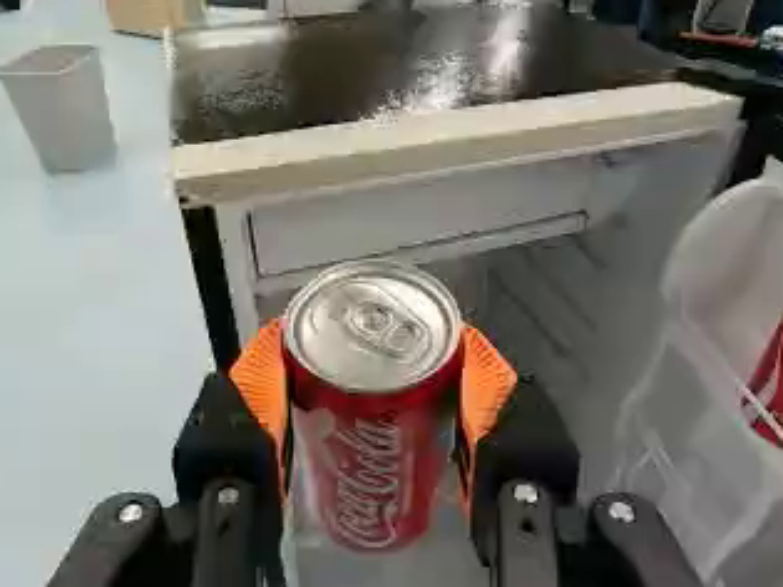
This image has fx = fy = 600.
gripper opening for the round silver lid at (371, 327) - 0.055 m
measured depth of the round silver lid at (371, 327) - 0.191 m
